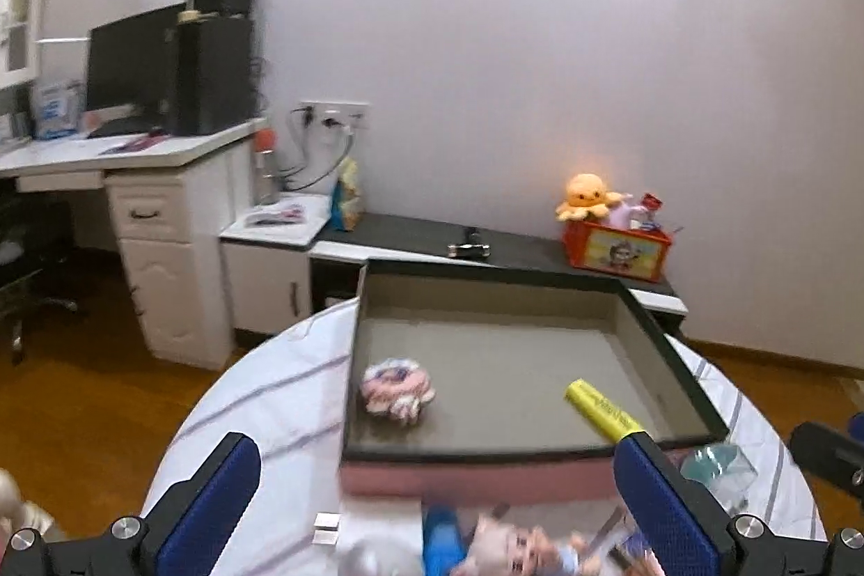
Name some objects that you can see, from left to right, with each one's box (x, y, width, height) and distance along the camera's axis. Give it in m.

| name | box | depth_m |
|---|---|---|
| black computer monitor | [86, 4, 98, 126] | 1.068 |
| pink and black box | [340, 260, 388, 246] | 0.408 |
| pink toy | [360, 359, 76, 66] | 0.308 |
| orange octopus plush | [556, 173, 67, 48] | 1.241 |
| yellow marker | [565, 379, 80, 63] | 0.316 |

